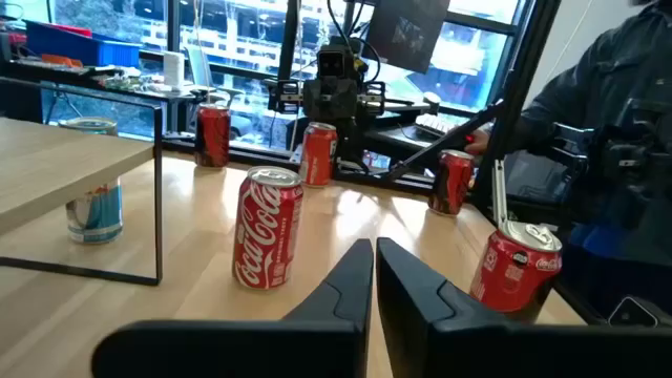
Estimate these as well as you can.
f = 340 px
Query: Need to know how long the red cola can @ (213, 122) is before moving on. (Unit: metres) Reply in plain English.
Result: 0.120 meters or so.
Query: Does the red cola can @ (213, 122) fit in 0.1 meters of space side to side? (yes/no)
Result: yes
